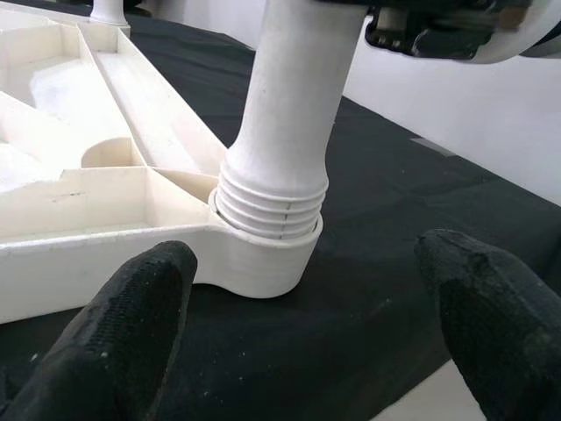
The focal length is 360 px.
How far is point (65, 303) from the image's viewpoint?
165 millimetres

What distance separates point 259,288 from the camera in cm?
20.1

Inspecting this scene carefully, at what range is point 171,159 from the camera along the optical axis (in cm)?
28.8

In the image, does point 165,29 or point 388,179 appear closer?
point 388,179

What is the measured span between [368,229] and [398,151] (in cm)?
24.4

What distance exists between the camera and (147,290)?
7.3 centimetres

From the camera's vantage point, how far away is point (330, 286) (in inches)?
9.02

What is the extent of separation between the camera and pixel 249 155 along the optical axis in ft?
0.560

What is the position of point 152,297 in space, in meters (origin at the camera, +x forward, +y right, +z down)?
(0.074, -0.027, 0.018)

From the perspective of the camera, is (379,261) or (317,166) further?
(379,261)

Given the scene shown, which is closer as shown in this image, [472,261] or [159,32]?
[472,261]

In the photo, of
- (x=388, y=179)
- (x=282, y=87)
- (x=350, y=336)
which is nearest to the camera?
(x=282, y=87)

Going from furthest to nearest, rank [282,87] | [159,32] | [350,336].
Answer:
[159,32], [350,336], [282,87]

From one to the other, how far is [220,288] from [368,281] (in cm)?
10.0

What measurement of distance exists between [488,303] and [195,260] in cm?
7.4

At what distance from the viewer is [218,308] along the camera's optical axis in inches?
7.58

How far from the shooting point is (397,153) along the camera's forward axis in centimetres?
48.7

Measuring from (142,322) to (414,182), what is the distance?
1.285 ft

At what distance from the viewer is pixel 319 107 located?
159 millimetres

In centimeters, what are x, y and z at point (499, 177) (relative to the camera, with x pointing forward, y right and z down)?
(48.5, 29.6, -4.6)

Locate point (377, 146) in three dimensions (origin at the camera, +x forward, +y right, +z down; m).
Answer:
(0.498, 0.131, -0.091)

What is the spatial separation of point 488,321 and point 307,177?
115 mm

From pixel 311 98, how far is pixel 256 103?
0.085 feet
